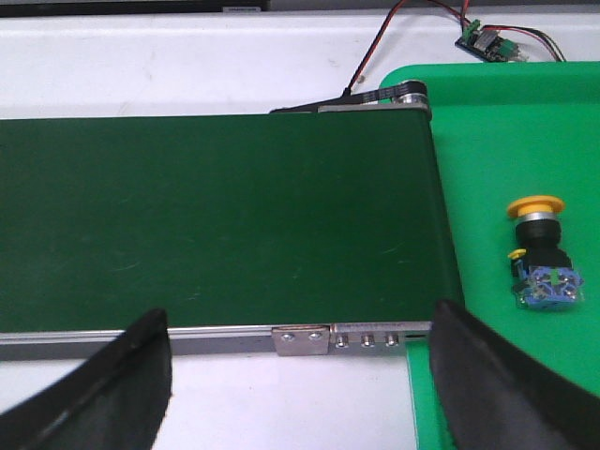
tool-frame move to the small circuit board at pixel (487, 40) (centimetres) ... 16.7 right, 7.0 up, 35.6 forward
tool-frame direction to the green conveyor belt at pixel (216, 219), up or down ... down
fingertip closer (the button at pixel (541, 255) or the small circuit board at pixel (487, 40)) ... button
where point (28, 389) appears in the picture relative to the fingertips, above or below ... below
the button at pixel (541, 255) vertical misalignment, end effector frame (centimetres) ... 6.3 down
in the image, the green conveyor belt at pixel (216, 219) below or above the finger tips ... above
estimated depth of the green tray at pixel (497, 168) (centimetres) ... 37.4
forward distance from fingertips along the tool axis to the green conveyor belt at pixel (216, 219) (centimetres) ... 16.4
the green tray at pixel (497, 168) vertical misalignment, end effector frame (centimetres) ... 2.6 down
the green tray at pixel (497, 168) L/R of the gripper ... right
